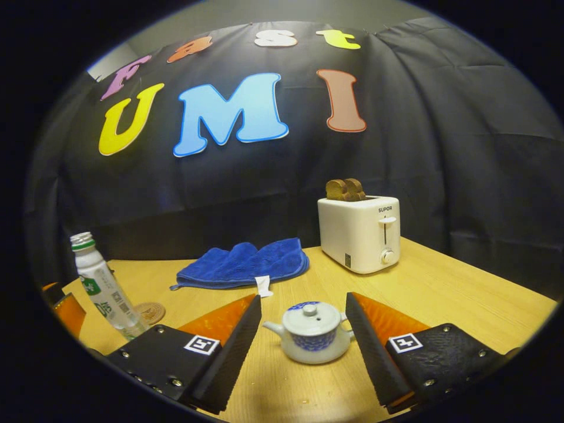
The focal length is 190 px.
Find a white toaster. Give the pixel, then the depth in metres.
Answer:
(359, 234), 0.322 metres

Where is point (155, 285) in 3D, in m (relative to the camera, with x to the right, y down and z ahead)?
(-0.335, 0.210, 0.367)

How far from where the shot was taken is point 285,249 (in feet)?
1.509

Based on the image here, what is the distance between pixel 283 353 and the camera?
0.543 ft

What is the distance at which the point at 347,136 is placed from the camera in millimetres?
537

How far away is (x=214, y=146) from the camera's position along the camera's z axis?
504 millimetres

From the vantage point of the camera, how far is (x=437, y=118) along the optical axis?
0.386m

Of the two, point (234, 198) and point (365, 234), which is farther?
point (234, 198)

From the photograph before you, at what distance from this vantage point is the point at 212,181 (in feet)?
1.706

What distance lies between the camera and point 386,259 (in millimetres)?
310

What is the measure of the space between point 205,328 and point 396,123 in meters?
0.761

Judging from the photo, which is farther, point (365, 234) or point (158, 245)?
point (158, 245)

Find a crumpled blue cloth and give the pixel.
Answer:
(241, 264)

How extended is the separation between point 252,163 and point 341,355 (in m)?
0.533

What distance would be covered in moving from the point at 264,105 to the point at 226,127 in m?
0.142

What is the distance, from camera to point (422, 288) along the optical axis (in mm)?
227

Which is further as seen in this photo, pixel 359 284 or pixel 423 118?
pixel 423 118

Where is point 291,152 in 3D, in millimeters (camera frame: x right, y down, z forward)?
(24, -199, 529)

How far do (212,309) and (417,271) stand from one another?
40.9cm
